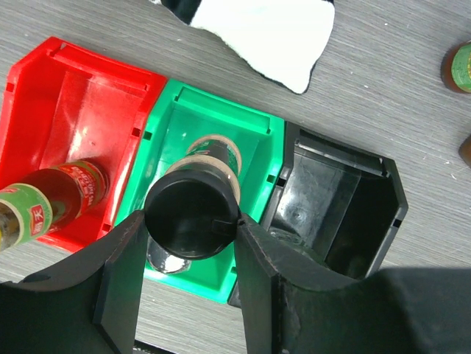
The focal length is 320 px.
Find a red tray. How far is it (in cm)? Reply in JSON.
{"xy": [81, 97], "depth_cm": 34.0}
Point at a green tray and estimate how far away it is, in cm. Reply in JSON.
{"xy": [193, 110], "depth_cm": 30.3}
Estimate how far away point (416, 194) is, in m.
0.356
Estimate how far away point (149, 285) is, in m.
0.378
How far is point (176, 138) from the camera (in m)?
0.347
